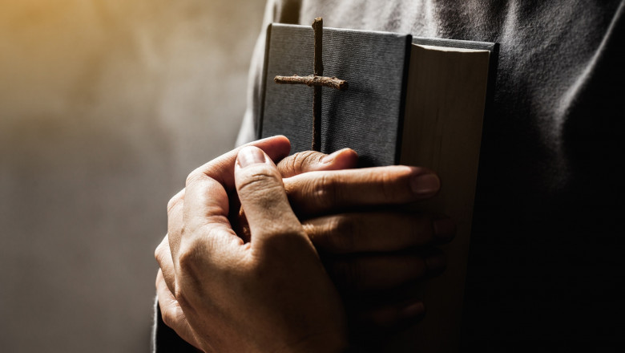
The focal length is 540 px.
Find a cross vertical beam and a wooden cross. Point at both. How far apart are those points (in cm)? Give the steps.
Cross vertical beam: pixel (317, 89), depth ≈ 26.5 cm
Wooden cross: pixel (315, 83), depth ≈ 26.2 cm
Gap across the image ≈ 0.3 cm
Depth gap = 26.5 - 26.2 = 0.3 cm
Total distance = √(gap across the image² + depth gap²) = √(0.3² + 0.3²) = 0.4 cm
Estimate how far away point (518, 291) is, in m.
0.257
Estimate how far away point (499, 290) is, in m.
0.261
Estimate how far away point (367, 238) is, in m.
0.225
